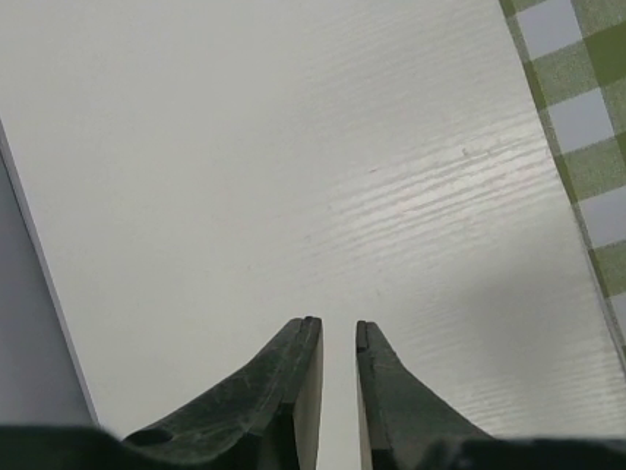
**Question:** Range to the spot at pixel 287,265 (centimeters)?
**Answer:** approx. 32.1 centimetres

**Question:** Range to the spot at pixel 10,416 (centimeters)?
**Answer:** approx. 37.1 centimetres

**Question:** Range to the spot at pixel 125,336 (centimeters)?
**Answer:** approx. 36.3 centimetres

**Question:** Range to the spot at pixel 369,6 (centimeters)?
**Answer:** approx. 30.0 centimetres

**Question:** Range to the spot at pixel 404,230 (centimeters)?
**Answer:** approx. 29.7 centimetres

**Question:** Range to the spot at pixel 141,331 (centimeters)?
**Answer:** approx. 35.9 centimetres

